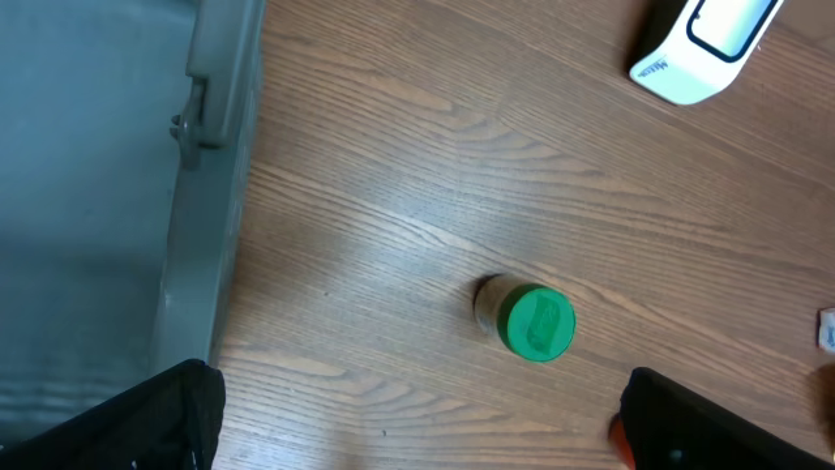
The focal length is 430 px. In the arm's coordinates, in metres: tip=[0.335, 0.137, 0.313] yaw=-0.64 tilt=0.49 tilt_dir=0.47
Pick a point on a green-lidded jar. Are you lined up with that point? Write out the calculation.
Green-lidded jar: pixel (523, 311)
Spot straight below the gripper: (341, 262)
Offset right in the picture ~ 0.148 m
Offset up in the picture ~ -0.037 m
Picture right, in the arm's axes = (cos(yaw), sin(yaw)) = (cos(-0.64), sin(-0.64)) = (0.802, -0.597)
Picture up, in the arm's axes = (-sin(yaw), cos(yaw)) = (0.597, 0.802)
Move = offset right * picture right + offset up * picture up = 0.148 * (0.802, -0.597) + (-0.037) * (0.597, 0.802) = (0.097, -0.118) m
New position = tip + move = (0.335, 0.137) + (0.097, -0.118) = (0.432, 0.019) m
Length of the move = sqrt(0.097**2 + (-0.118)**2) = 0.153 m
Lined up (within 0.02 m)? 0.153 >= 0.02, so no
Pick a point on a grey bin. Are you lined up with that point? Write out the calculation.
Grey bin: pixel (123, 195)
Spot straight below the gripper: (341, 262)
Offset right in the picture ~ -0.184 m
Offset up in the picture ~ 0.060 m
Picture right, in the arm's axes = (cos(yaw), sin(yaw)) = (cos(-0.64), sin(-0.64)) = (0.802, -0.597)
Picture up, in the arm's axes = (-sin(yaw), cos(yaw)) = (0.597, 0.802)
Move = offset right * picture right + offset up * picture up = -0.184 * (0.802, -0.597) + 0.060 * (0.597, 0.802) = (-0.112, 0.158) m
New position = tip + move = (0.335, 0.137) + (-0.112, 0.158) = (0.223, 0.295) m
Length of the move = sqrt((-0.112)**2 + 0.158**2) = 0.194 m
Lined up (within 0.02 m)? 0.194 >= 0.02, so no
